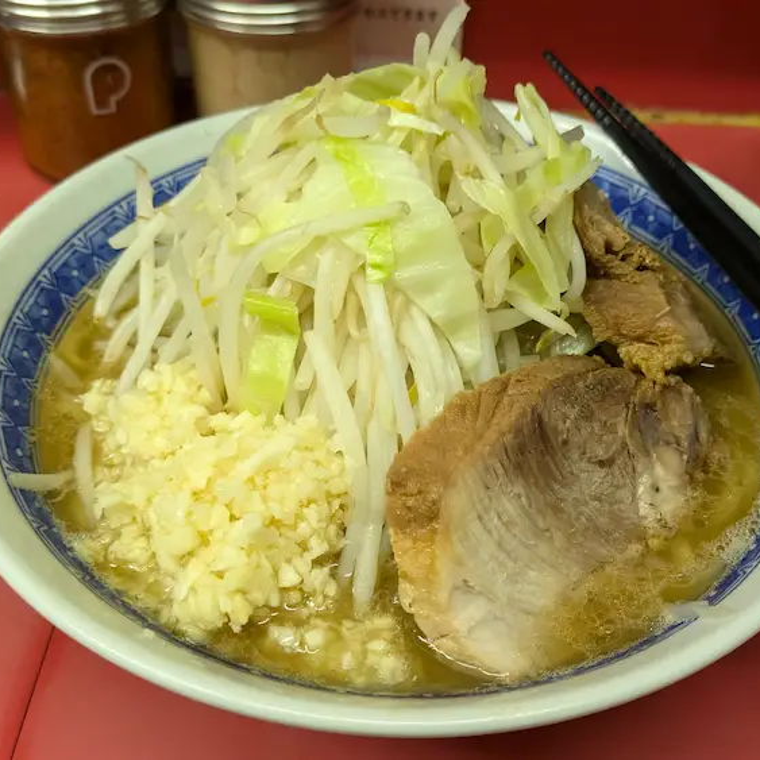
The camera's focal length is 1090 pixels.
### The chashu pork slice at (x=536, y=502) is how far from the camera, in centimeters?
The depth is 25.7 centimeters.

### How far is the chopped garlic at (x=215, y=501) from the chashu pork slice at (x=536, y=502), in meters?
Best guess: 0.074 meters.

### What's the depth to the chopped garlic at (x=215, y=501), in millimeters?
Maybe 250 millimeters.

